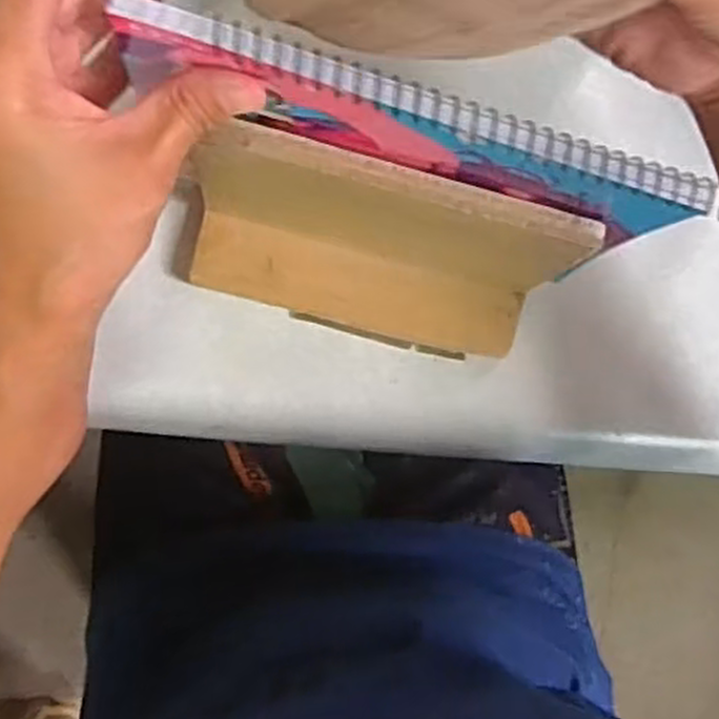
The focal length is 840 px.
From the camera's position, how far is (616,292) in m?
0.436

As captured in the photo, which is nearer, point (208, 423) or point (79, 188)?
point (79, 188)

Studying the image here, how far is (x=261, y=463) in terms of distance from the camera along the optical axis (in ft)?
2.068

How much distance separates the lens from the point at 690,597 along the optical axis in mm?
1314

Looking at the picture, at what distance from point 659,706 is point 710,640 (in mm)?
138

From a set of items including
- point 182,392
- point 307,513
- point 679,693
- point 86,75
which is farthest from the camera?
point 679,693

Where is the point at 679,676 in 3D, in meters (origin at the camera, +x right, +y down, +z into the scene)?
(0.516, 0.511, 1.312)

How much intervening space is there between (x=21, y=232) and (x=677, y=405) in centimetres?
33.0

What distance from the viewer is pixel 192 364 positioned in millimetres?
406

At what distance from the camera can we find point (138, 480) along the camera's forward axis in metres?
0.588

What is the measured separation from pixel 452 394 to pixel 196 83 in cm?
20.8

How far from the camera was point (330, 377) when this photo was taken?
416 millimetres

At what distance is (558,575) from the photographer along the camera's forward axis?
1.847ft

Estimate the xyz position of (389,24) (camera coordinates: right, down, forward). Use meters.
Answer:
(0.008, -0.092, 0.234)

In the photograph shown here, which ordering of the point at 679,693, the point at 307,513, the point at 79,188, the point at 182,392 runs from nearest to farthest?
the point at 79,188 → the point at 182,392 → the point at 307,513 → the point at 679,693

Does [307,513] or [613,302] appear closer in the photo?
[613,302]

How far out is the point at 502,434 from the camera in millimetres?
430

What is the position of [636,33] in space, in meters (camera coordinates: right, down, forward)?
(0.092, -0.108, 0.280)

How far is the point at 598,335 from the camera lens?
0.437m

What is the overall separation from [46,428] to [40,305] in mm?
50

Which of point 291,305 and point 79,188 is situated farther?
point 291,305

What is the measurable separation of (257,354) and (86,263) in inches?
5.91
